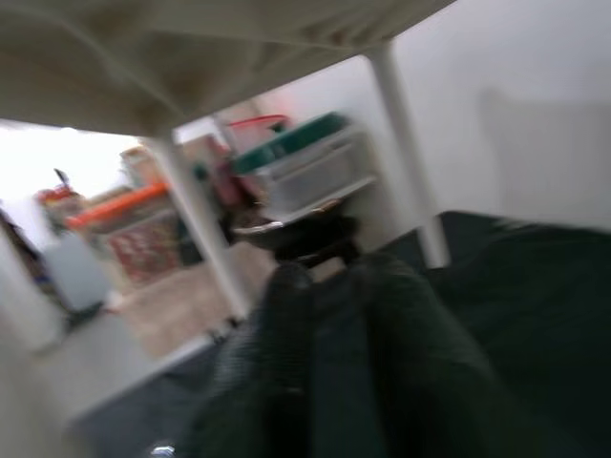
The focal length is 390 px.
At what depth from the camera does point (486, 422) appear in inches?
2.64

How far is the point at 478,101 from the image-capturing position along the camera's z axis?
0.722 metres

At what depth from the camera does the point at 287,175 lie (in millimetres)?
1044

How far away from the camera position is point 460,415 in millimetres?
69

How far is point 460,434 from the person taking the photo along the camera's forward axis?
0.066 m

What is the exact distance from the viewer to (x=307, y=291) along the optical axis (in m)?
0.079

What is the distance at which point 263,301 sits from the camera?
80mm
